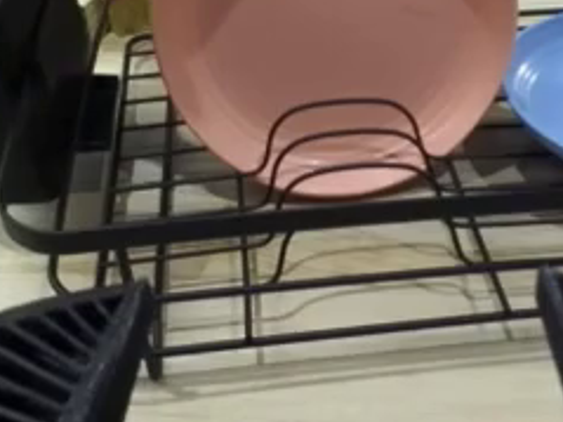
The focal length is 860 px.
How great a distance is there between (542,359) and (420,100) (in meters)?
0.148

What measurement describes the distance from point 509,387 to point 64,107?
246mm

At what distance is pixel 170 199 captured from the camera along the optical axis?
455 millimetres

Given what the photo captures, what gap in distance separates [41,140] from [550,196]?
223mm

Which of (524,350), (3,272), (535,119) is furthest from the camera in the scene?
(535,119)

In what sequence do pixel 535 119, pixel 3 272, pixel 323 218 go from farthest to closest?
pixel 535 119 > pixel 3 272 > pixel 323 218

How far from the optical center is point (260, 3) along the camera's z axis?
1.382 feet

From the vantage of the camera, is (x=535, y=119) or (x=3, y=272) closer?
(x=3, y=272)

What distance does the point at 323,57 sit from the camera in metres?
0.431

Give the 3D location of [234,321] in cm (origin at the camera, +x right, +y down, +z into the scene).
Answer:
(-2.1, 5.0, 38.7)

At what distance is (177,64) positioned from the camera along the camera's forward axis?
420 mm

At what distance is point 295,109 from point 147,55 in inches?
6.90

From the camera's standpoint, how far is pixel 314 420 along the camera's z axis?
13.56 inches

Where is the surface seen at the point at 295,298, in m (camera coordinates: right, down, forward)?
(0.007, 0.040, 0.397)

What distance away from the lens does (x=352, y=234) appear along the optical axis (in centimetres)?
43.0

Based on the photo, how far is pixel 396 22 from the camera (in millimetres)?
427

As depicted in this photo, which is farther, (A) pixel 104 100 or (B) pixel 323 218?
(A) pixel 104 100

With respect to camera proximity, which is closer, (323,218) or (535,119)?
(323,218)

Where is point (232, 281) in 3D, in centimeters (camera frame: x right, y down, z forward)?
(-2.3, 3.3, 40.7)

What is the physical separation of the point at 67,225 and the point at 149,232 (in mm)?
161

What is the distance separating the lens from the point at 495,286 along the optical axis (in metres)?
0.389

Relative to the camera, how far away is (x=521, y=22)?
57.6 cm

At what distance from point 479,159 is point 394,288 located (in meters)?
0.114
